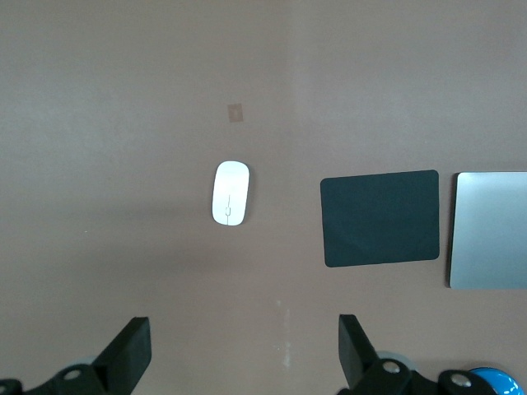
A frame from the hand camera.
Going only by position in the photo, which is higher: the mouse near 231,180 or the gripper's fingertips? The mouse near 231,180 is higher in the photo.
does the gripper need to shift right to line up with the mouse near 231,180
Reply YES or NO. NO
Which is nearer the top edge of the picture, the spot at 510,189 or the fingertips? The spot at 510,189 is nearer the top of the picture than the fingertips.
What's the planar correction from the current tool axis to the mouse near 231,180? Move 5.0 cm left and 6.3 cm up.
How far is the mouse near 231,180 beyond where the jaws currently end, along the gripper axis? About 39.5 cm, forward only.
